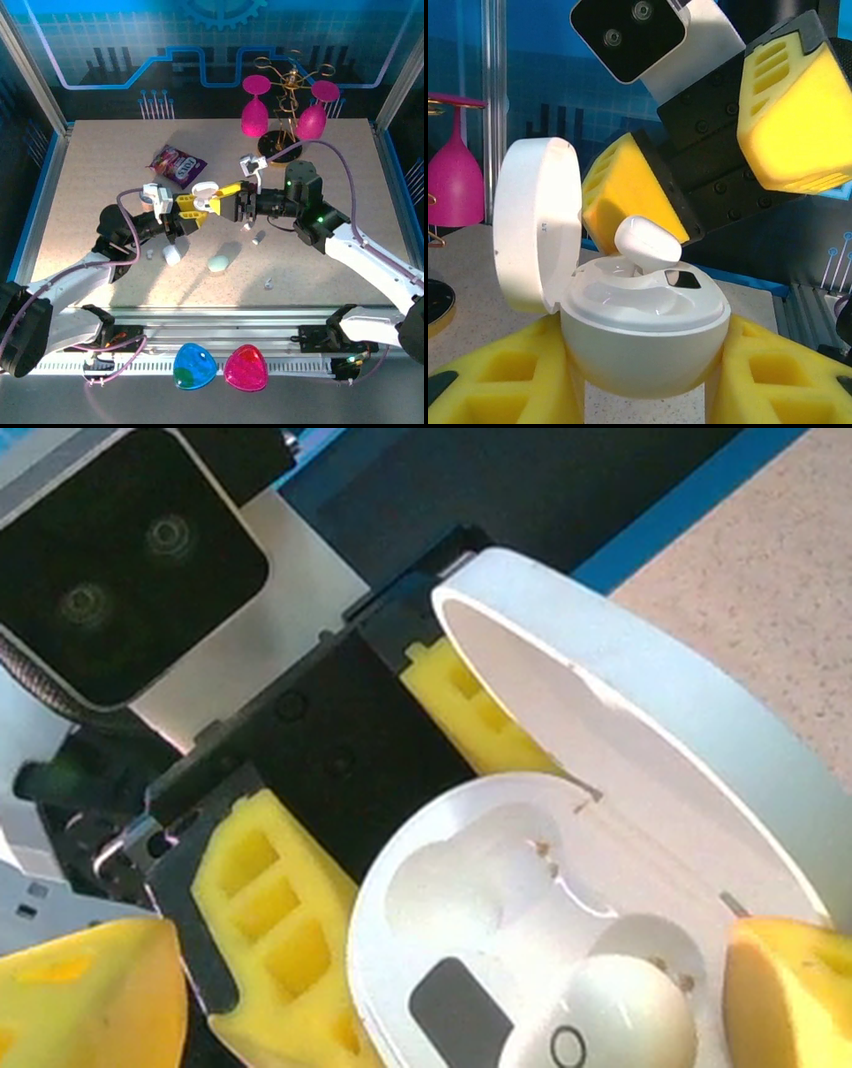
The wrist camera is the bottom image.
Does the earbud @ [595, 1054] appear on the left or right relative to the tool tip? Right
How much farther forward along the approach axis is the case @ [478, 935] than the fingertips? About 1.9 centimeters
